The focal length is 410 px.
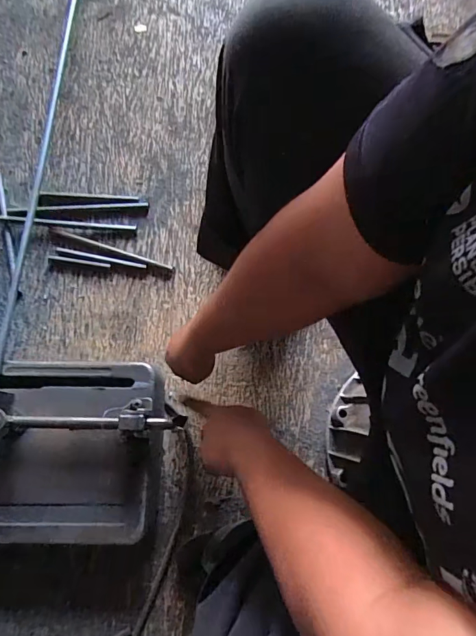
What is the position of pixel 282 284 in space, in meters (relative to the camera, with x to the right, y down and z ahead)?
(0.036, -0.027, 0.329)

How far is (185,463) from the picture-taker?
2.144 feet

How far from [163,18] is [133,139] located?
1.028ft

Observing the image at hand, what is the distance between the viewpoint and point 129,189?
784 millimetres

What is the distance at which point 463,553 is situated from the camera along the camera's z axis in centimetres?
17.9

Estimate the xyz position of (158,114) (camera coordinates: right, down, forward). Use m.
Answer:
(-0.163, -0.420, 0.840)

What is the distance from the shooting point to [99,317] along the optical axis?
2.342 ft

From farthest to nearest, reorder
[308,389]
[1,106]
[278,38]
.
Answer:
1. [1,106]
2. [308,389]
3. [278,38]

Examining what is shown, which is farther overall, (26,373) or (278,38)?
(26,373)

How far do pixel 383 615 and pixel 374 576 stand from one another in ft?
0.08

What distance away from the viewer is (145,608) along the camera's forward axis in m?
0.59

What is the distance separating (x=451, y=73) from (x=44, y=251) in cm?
70.8

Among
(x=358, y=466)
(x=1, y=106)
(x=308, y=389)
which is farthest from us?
(x=1, y=106)

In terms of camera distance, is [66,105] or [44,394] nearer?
[44,394]

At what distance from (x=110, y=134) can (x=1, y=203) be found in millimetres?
248

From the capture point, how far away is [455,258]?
0.632 ft

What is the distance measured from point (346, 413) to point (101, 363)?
0.39 metres

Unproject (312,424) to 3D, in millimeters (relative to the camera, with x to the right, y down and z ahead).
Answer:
(124, 176, 678)

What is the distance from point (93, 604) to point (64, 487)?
0.600ft

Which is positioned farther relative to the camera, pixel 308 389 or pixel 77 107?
pixel 77 107

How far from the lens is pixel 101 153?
80.5 centimetres

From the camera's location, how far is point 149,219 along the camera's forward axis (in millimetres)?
771

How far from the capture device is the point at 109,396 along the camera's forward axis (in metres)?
0.61
